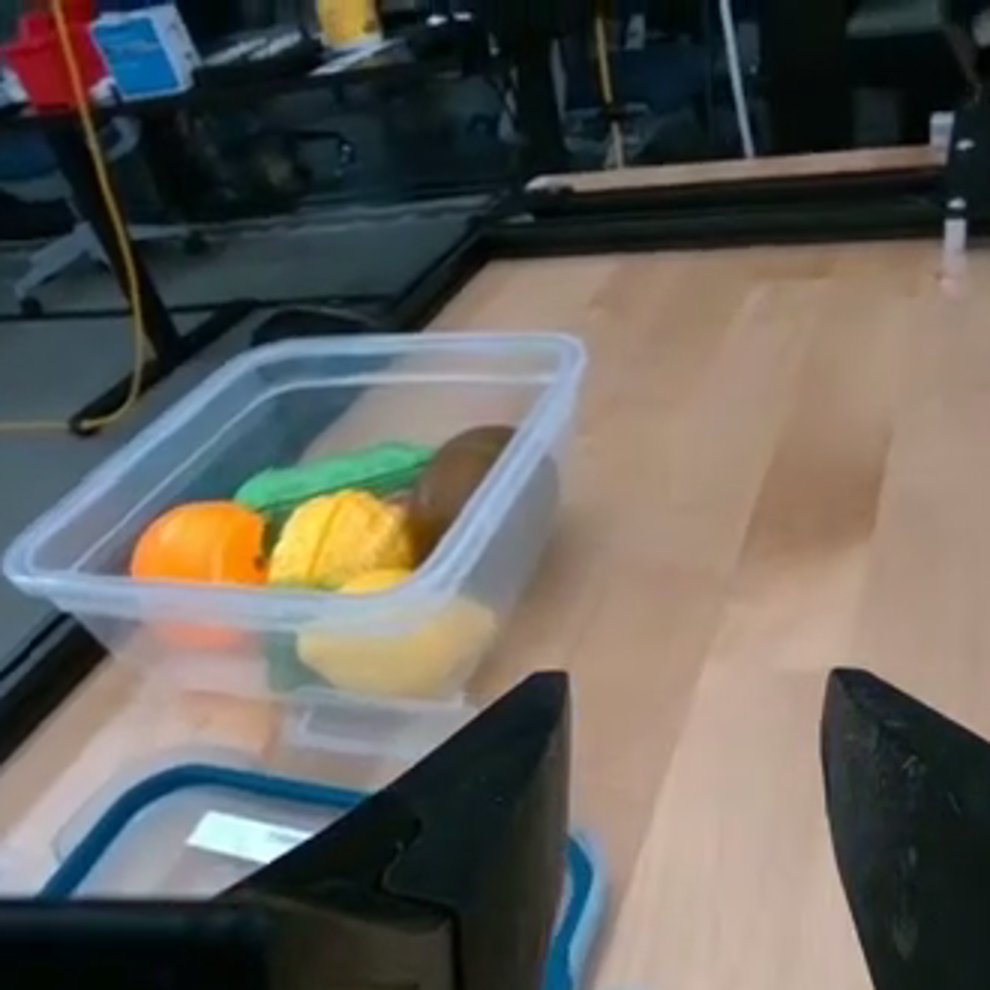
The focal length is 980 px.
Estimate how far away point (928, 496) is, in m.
0.374
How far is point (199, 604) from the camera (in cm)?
28.7
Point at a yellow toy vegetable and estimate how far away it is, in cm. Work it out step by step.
Location: (343, 538)
Edge pixels: (275, 553), (407, 524)
Span in the image = sqrt((407 - 275)**2 + (553 - 524)**2) = 135 px
Real span ~ 4.7 cm
Distance = focal length * real span / span in the image = 980 * 4.7 / 135 = 34.1 cm
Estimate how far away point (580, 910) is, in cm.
24.5
